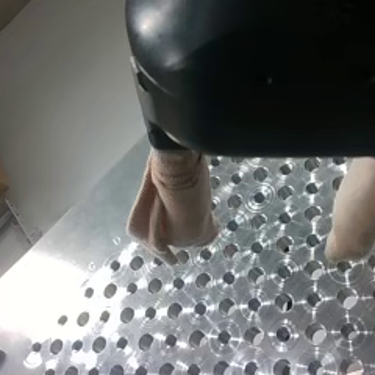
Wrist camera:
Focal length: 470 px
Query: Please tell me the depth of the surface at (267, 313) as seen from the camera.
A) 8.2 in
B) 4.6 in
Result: A)
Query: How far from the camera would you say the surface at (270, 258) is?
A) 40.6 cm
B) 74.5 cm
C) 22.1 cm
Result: C)
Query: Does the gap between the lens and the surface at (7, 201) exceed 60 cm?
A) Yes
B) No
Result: A)
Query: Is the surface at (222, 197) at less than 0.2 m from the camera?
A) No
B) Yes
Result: A)
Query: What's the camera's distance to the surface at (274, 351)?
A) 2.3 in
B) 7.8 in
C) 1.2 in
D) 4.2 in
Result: B)
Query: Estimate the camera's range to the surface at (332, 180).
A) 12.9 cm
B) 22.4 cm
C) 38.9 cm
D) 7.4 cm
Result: B)
